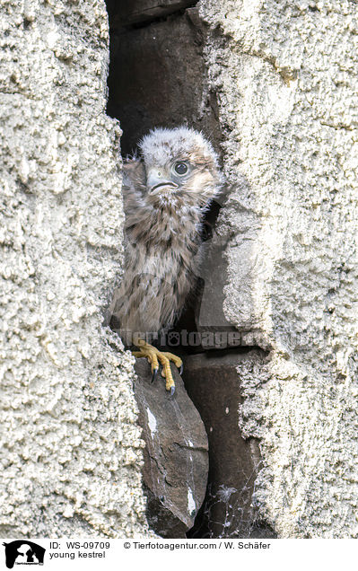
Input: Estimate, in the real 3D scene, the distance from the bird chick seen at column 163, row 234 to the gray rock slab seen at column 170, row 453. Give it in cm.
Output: 19.4
